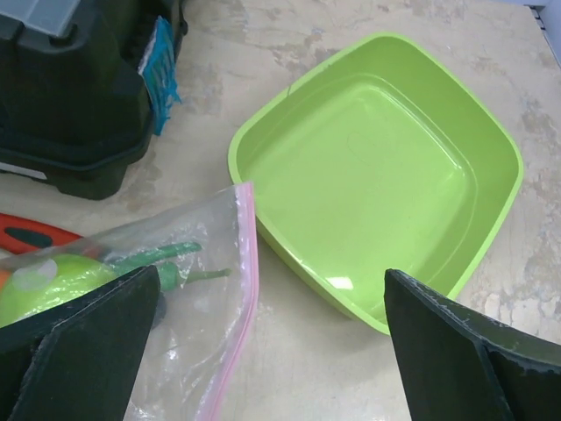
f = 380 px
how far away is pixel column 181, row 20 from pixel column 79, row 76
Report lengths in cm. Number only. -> 17.6
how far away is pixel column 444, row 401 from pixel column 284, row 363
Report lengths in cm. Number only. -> 32.1
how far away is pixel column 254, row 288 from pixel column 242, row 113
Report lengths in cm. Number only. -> 25.8
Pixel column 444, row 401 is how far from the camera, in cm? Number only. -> 8.9
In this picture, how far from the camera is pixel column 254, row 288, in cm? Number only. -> 30.8
